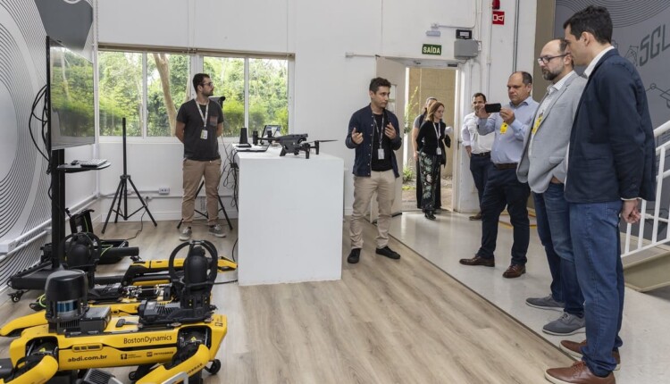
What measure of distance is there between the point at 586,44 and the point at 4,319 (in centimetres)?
373

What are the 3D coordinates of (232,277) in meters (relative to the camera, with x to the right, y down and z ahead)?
(-0.85, 0.71, 4.31)

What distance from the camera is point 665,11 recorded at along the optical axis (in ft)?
17.9

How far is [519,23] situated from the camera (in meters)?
7.70

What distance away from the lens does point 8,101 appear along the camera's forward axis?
375 centimetres

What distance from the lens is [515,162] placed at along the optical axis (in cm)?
418

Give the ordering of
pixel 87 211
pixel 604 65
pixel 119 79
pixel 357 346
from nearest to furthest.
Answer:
pixel 604 65, pixel 357 346, pixel 87 211, pixel 119 79

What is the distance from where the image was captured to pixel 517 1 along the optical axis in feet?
25.2

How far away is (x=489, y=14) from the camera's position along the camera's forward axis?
7.59 meters

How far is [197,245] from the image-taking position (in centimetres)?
262

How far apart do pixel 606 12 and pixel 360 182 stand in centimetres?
270

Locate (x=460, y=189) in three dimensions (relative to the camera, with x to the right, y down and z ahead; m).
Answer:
(1.89, -0.03, 7.82)

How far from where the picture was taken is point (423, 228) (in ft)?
21.5

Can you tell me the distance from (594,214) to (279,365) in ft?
5.78

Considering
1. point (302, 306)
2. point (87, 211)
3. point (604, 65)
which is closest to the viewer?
point (604, 65)

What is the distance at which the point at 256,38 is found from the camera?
22.4ft

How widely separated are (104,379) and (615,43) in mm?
6330

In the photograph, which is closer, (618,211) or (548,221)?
(618,211)

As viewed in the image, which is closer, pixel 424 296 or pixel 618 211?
pixel 618 211

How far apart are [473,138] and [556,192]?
150 inches

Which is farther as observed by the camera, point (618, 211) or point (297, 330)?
point (297, 330)

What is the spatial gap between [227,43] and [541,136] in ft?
15.7

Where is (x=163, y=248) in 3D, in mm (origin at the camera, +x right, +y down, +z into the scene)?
(-1727, 573, 5242)
